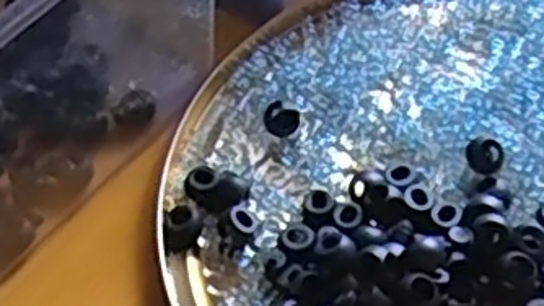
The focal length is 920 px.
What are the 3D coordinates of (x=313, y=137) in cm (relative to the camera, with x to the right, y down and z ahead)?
(2.0, -0.8, 45.0)

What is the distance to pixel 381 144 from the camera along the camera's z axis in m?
0.443

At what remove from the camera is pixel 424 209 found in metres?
0.411

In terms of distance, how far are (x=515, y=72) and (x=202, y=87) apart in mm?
159

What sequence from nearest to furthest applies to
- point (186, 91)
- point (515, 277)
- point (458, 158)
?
point (515, 277), point (458, 158), point (186, 91)

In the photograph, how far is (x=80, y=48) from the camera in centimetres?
48.5

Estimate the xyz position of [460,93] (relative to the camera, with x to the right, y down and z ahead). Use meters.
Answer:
(0.094, -0.030, 0.454)

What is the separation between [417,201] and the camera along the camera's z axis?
16.37 inches

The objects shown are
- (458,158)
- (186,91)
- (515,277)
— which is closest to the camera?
(515,277)

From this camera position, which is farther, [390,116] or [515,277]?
[390,116]

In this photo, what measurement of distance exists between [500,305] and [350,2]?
19.7 centimetres

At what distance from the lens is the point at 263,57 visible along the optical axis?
1.590 feet

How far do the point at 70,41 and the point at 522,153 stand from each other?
0.789 feet

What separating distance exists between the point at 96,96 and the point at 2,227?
0.270ft

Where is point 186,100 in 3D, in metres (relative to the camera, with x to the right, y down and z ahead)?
(-0.044, -0.027, 0.469)

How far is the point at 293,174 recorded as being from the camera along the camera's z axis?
1.439ft

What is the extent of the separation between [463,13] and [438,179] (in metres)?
0.108

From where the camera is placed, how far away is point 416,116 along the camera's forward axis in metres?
0.449

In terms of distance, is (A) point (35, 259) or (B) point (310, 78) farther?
(B) point (310, 78)

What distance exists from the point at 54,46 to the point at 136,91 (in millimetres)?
57

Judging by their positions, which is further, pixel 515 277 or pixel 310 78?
pixel 310 78

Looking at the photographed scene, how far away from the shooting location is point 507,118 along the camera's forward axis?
1.441 feet

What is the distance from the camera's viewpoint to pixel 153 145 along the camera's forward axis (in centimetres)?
45.1
